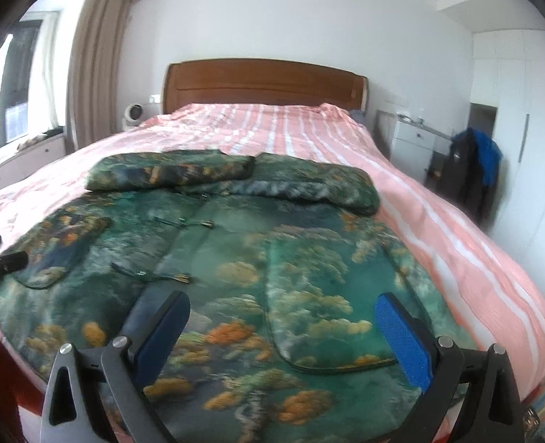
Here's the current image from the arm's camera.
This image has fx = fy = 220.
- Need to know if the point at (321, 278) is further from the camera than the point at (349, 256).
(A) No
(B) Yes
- A
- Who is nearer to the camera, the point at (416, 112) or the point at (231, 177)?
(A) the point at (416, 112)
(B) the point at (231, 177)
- B
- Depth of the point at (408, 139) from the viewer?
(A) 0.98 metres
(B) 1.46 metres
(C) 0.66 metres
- B
